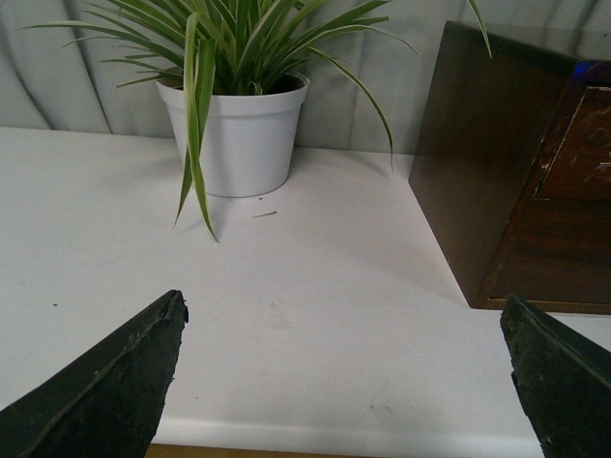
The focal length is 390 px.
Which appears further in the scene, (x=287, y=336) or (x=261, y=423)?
(x=287, y=336)

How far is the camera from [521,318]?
0.295 ft

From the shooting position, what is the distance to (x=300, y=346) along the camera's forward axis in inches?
11.73

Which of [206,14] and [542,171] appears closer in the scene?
[542,171]

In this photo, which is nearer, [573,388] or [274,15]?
[573,388]

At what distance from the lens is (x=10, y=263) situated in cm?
35.9

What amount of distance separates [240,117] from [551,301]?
0.351 metres

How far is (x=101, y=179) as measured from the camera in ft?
1.676

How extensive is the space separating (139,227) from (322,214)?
21.0cm

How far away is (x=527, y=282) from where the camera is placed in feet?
1.068

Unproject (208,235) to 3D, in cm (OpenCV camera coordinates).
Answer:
(-10.5, 0.7, 41.7)

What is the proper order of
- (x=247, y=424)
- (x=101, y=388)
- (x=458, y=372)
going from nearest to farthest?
(x=101, y=388) → (x=247, y=424) → (x=458, y=372)

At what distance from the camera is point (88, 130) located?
2.106ft

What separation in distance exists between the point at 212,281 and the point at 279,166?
0.202 metres

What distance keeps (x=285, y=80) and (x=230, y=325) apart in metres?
0.343

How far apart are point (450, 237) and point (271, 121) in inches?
9.21

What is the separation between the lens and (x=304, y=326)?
1.039 ft

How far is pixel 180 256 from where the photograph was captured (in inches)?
15.09

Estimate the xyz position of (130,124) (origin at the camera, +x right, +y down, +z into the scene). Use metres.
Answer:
(-0.287, -0.173, 0.633)

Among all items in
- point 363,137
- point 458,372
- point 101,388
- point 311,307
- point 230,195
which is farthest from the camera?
point 363,137

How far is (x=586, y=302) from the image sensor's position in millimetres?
339

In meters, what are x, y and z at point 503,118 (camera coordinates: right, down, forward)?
(0.159, -0.089, 0.310)

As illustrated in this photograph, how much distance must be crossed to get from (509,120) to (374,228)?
19.2 cm
